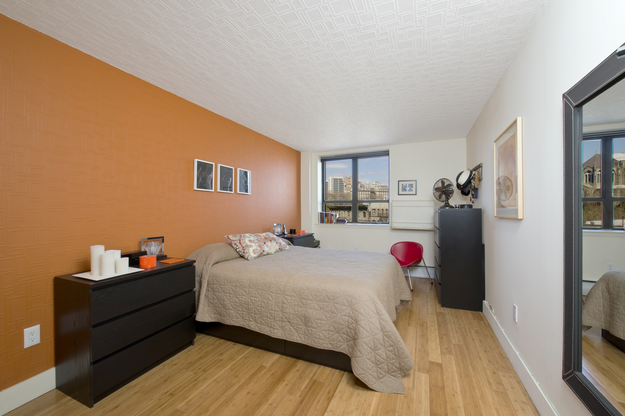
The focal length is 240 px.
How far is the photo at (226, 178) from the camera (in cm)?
326.1
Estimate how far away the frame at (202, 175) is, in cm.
294.1
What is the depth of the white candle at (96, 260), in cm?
173.3
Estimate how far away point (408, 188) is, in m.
4.468
